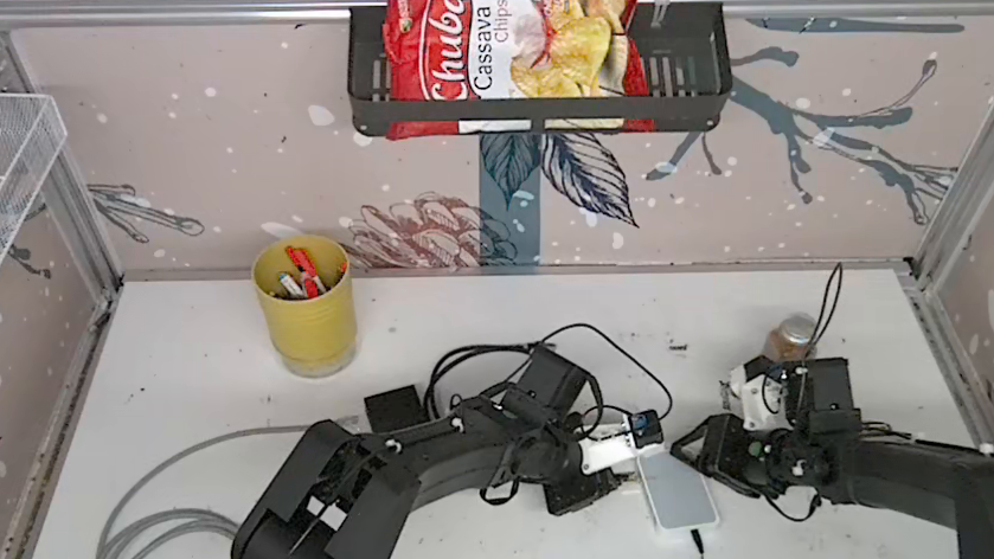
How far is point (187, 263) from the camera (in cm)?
126.8
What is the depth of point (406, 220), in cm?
122.2
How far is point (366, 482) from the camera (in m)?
0.63
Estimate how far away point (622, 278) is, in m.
1.25
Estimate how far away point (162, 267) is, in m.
1.27
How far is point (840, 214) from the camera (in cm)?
121.9
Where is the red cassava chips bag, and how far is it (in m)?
(451, 30), 0.888 m
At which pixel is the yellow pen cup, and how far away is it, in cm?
(303, 283), 105.9 cm
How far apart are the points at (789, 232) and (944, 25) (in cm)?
32.9
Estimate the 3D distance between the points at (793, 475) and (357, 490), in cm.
40.0
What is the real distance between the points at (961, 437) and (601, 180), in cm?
55.7
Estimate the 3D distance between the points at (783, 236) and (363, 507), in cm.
86.9
